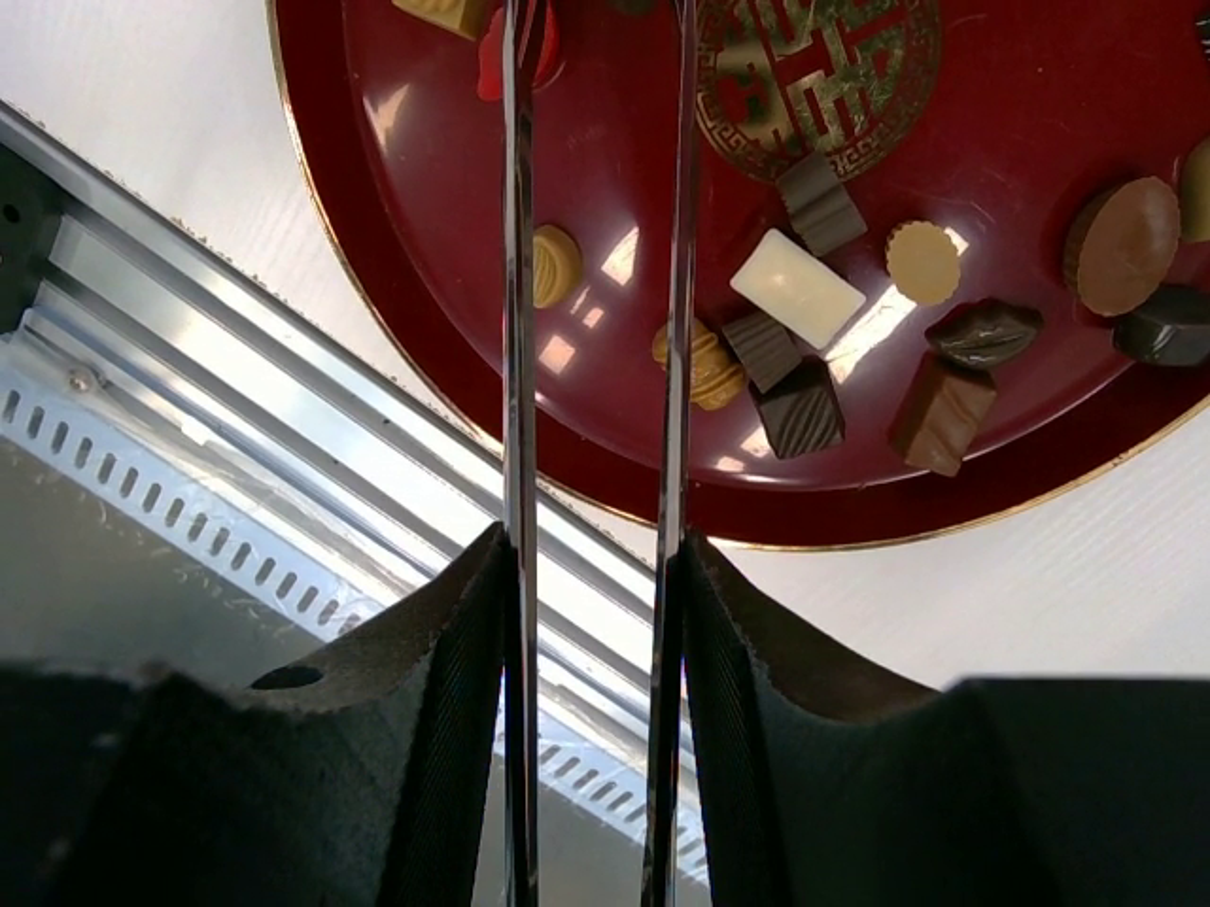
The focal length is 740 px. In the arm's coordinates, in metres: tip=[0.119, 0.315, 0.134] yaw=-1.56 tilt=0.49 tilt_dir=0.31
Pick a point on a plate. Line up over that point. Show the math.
Plate: pixel (976, 118)
Spot straight below the gripper: (654, 369)
Error right in the picture ≈ 0.090 m
Error up in the picture ≈ 0.080 m
Picture right, in the arm's axes = (cos(yaw), sin(yaw)) = (cos(-1.56), sin(-1.56)) = (0.011, -1.000)
Picture up, in the arm's axes = (-sin(yaw), cos(yaw)) = (1.000, 0.011)
Move = error right × picture right + error up × picture up = 0.090 × (0.011, -1.000) + 0.080 × (1.000, 0.011) = (0.081, -0.089) m
Target = tip + move = (0.119, 0.315) + (0.081, -0.089) = (0.200, 0.226) m
Distance to move = √(0.081² + (-0.089)²) = 0.120 m
Already lined up (within 0.02 m)? 0.120 ≥ 0.02, so no
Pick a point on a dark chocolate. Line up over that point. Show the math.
Dark chocolate: pixel (1165, 331)
Spot straight below the gripper: (654, 369)
Error right in the picture ≈ 0.145 m
Error up in the picture ≈ 0.025 m
Picture right, in the arm's axes = (cos(yaw), sin(yaw)) = (cos(-1.56), sin(-1.56)) = (0.011, -1.000)
Picture up, in the arm's axes = (-sin(yaw), cos(yaw)) = (1.000, 0.011)
Move = error right × picture right + error up × picture up = 0.145 × (0.011, -1.000) + 0.025 × (1.000, 0.011) = (0.027, -0.145) m
Target = tip + move = (0.119, 0.315) + (0.027, -0.145) = (0.146, 0.170) m
Distance to move = √(0.027² + (-0.145)²) = 0.147 m
Already lined up (within 0.02 m)? 0.147 ≥ 0.02, so no
